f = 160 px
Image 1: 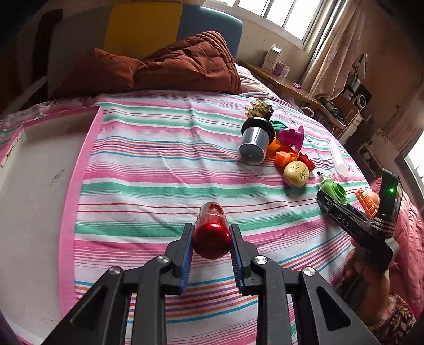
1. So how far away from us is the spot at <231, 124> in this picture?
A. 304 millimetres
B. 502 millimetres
A.
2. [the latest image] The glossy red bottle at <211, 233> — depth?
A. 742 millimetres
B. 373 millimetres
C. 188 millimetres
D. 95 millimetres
D.
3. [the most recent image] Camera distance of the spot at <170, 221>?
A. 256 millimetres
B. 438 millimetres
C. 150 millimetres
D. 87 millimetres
C.
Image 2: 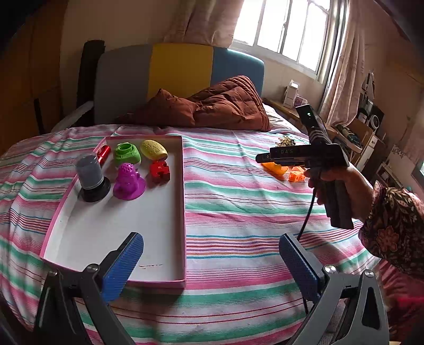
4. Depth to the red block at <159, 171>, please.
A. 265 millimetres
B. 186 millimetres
A.
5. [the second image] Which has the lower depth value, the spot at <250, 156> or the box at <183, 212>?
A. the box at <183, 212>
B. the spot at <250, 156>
A.
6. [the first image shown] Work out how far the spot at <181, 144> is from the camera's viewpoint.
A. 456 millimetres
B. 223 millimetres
B.
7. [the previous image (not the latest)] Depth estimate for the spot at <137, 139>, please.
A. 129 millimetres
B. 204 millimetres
B.
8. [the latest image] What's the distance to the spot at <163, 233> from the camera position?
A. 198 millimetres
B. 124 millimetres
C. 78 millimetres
A.
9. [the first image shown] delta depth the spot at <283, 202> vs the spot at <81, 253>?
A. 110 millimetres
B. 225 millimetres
A.
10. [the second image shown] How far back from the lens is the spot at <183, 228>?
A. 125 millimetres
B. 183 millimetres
B.
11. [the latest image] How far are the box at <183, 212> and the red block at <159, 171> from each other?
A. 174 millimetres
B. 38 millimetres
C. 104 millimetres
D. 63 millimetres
C.
